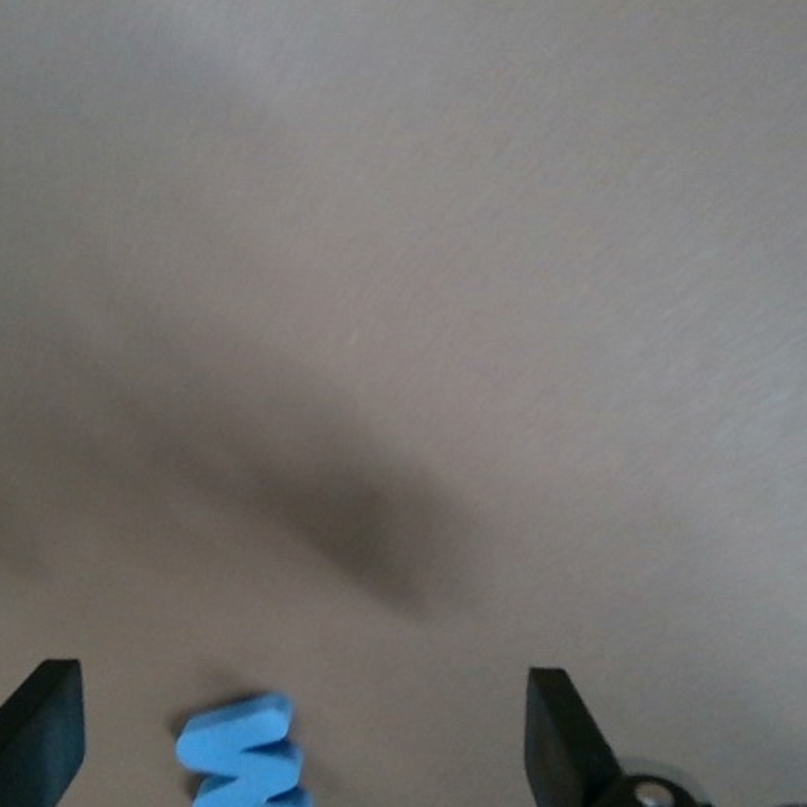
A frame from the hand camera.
Quick one: fingertip distance to the blue zigzag letter at (251, 794)? Answer in m.
0.056
